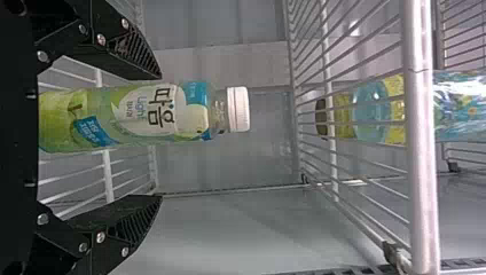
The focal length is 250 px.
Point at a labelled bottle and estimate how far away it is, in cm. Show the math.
Position in the image: (96, 118)
Opposite edges: (141, 87), (145, 145)
Size in pixels = sqrt((145 - 141)^2 + (145 - 87)^2) = 58 px
True size: about 4.9 cm
Depth = focal length * true size / size in pixels = 250 * 4.9 / 58 = 21.1 cm
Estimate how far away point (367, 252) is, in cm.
21.7
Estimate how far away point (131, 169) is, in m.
0.443
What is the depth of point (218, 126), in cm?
21.4
